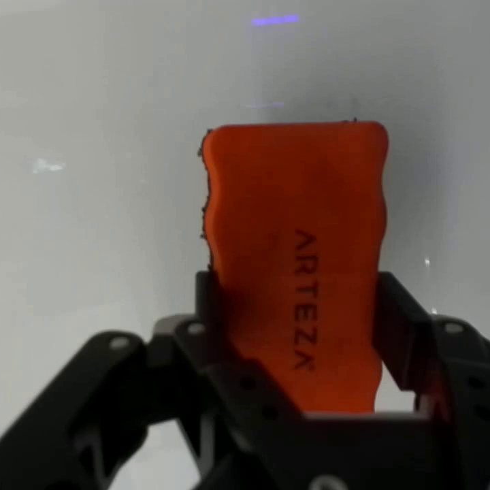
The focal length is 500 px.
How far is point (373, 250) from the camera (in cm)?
15.0
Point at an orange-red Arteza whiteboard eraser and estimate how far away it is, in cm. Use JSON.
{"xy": [295, 208], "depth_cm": 14.7}
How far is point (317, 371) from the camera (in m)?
0.157
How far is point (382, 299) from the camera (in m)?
0.151
